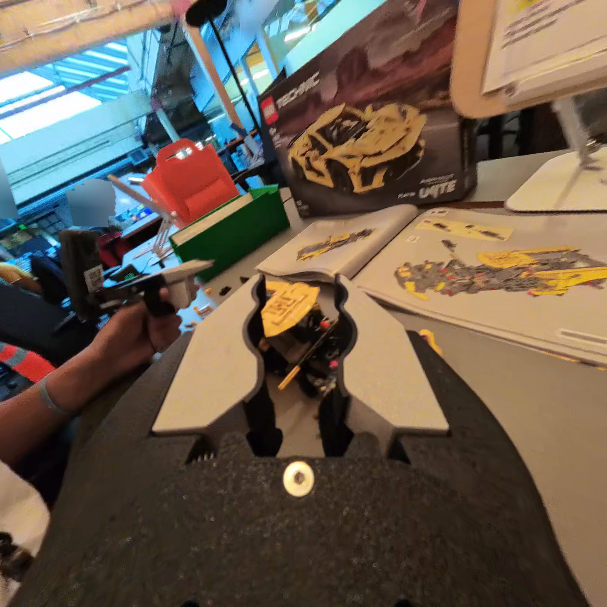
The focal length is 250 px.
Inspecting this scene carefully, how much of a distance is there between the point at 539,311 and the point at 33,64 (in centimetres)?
598.6

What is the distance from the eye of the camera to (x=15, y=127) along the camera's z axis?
4.512 m

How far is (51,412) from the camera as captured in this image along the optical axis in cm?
34.3

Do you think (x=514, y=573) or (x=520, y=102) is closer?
(x=514, y=573)

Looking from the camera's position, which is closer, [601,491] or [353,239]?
[601,491]

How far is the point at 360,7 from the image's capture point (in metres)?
3.441

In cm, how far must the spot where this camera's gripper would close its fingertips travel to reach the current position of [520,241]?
27.5

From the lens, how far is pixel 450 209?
0.364 m

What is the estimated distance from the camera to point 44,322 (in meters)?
1.018

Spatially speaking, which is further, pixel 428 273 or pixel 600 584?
pixel 428 273

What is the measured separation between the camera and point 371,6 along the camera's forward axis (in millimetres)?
3342

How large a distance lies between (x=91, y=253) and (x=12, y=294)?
115.8 centimetres

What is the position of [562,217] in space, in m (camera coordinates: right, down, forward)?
(0.284, -0.094, 0.279)

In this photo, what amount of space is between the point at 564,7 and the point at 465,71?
8.2 centimetres

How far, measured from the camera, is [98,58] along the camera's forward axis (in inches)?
177.93

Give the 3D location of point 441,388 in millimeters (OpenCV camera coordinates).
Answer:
(39, 24, 72)

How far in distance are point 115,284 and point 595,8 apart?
54.5cm

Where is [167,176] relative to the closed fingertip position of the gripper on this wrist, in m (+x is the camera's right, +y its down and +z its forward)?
(-0.514, -0.464, 0.809)

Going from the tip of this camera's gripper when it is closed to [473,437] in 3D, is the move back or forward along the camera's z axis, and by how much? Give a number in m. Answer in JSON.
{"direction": "back", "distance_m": 0.092}

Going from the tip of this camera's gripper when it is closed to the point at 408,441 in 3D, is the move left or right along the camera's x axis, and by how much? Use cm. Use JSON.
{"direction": "right", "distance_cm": 2.5}

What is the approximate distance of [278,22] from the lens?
4.603m

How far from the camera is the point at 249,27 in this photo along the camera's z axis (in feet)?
15.808

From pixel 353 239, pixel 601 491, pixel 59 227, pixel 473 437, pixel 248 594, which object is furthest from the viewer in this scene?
pixel 59 227

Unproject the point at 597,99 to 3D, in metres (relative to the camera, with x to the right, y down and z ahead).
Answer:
(2.357, -1.635, 2.041)

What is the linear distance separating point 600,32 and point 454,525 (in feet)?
1.215

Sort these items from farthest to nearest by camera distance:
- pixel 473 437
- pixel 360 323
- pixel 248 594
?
pixel 360 323 → pixel 473 437 → pixel 248 594

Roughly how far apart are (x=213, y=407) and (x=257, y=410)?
1.2cm
